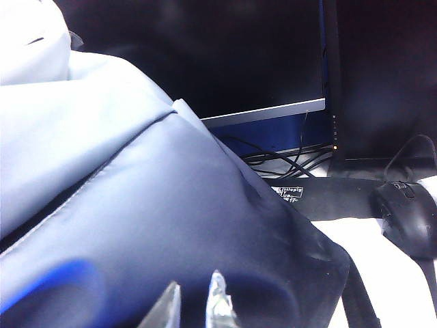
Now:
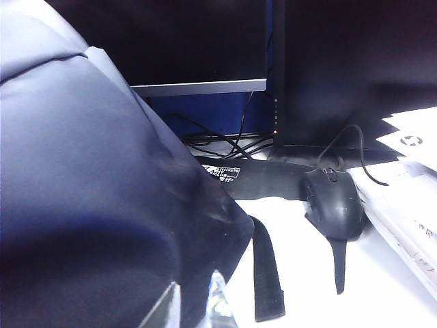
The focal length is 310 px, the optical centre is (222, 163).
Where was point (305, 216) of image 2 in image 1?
[384, 234]
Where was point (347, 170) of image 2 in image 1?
[419, 181]
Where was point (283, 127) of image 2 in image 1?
[343, 142]
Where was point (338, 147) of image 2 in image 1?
[403, 157]
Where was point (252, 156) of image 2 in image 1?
[311, 172]
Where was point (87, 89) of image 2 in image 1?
[188, 146]
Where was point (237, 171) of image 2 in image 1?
[301, 191]
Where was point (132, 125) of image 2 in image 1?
[229, 174]
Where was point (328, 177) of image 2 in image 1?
[403, 193]
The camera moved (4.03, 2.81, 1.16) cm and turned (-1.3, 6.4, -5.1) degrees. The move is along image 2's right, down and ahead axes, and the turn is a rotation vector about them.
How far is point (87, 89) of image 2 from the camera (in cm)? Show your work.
Same point in image 1: (188, 146)
Lens distortion: small
Corrected for the turn = (188, 146) rotated by (1.3, -6.4, 5.1) degrees = (154, 134)
Parallax in x = 154 - 87 = 67 px
Pixels from centre = 154 - 222 = -68 px
Depth = (focal length · move right - pixels from centre · move ahead) / parallax = (310 · 4.03 - (-68) · 1.16) / 67 = (1249.3 - (-78.88)) / 67 = 1328.18 / 67 = 19.8 cm
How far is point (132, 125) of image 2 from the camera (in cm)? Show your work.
Same point in image 1: (229, 174)
Lens distortion: small
Corrected for the turn = (229, 174) rotated by (1.3, -6.4, 5.1) degrees = (194, 166)
Parallax in x = 194 - 132 = 62 px
Pixels from centre = 194 - 222 = -28 px
Depth = (focal length · move right - pixels from centre · move ahead) / parallax = (310 · 4.03 - (-28) · 1.16) / 62 = (1249.3 - (-32.48)) / 62 = 1281.78 / 62 = 20.7 cm
